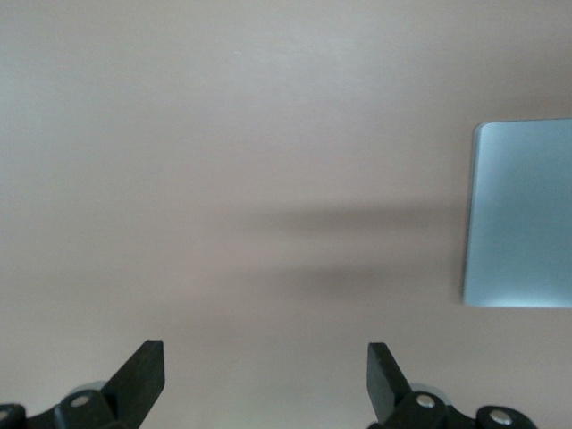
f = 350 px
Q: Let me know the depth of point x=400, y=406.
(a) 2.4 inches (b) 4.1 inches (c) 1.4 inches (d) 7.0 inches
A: b
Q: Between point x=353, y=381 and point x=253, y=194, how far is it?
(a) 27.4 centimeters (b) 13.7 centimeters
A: a
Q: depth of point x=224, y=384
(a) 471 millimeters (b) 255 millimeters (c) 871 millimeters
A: a
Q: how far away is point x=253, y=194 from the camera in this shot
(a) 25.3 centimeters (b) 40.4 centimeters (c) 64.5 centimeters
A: b
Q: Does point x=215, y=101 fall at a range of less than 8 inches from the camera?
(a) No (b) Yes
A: a
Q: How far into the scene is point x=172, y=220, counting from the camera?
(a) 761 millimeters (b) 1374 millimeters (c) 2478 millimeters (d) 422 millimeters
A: d
